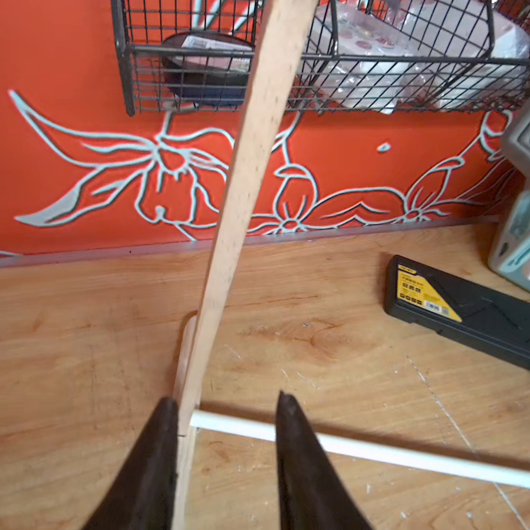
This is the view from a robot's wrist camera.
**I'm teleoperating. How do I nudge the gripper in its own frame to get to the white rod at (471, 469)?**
Approximately 0.246 m right, 0.266 m down and 0.129 m forward.

